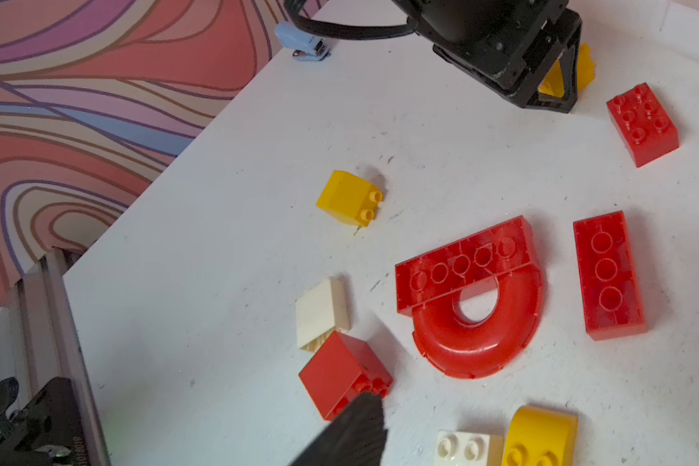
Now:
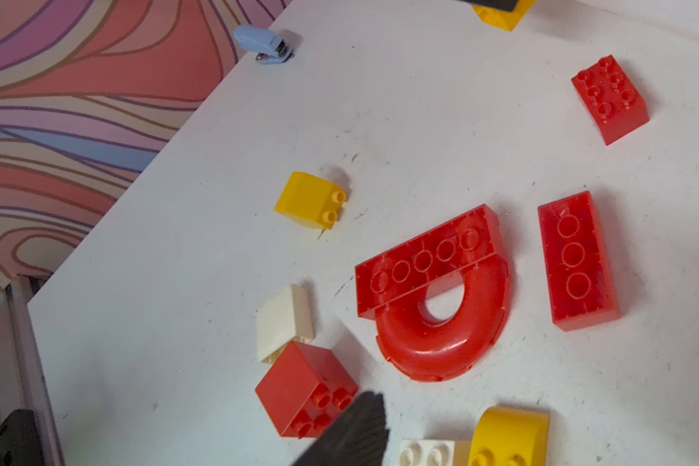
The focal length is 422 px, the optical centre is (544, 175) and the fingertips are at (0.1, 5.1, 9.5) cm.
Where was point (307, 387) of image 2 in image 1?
[349, 375]
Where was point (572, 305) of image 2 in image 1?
[604, 317]
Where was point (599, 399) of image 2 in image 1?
[625, 406]
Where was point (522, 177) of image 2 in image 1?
[555, 192]
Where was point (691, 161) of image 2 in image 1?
out of view
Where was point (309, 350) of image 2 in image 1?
[349, 341]
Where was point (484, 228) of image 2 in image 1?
[521, 238]
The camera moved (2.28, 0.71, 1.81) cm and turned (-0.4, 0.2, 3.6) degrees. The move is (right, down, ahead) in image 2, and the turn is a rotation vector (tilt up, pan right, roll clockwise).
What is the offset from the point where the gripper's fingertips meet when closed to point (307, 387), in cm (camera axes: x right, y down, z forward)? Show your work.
In image 1: (349, 375)
Lens distortion: small
Without the rotation = (349, 375) rotated by (0.4, -0.2, -3.6) degrees = (361, 384)
Shift in x = 361 − 307 = 54 px
Pixels from centre = 361 − 544 = -183 px
Depth = (focal length × move right − pixels from centre × move ahead) ÷ shift = (422 × 2.28 − (-183) × 1.81) ÷ 54 = (962.16 − (-331.23)) ÷ 54 = 1293.39 ÷ 54 = 24.0 cm
Right of the camera ≈ -13.5 cm
Down from the camera ≈ 11.2 cm
From the fingertips = (right, down, depth) − fingertips = (-13.5, 11.2, 24.0) − (0.1, 5.1, 9.5) = (-13.6, 6.1, 14.5) cm
Between the fingers? no
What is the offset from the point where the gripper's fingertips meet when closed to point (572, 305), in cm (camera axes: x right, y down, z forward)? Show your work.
In image 1: (604, 317)
Lens distortion: small
Without the rotation = (604, 317) rotated by (0.4, -0.2, -3.6) degrees = (611, 310)
Shift in x = 611 − 572 = 39 px
Pixels from centre = 611 − 544 = 67 px
Depth = (focal length × move right − pixels from centre × move ahead) ÷ shift = (422 × 2.28 − 67 × 1.81) ÷ 39 = (962.16 − 121.27) ÷ 39 = 840.89 ÷ 39 = 21.6 cm
Right of the camera ≈ 1.4 cm
Down from the camera ≈ 6.2 cm
From the fingertips = (right, down, depth) − fingertips = (1.4, 6.2, 21.6) − (0.1, 5.1, 9.5) = (1.3, 1.1, 12.1) cm
Between the fingers? no
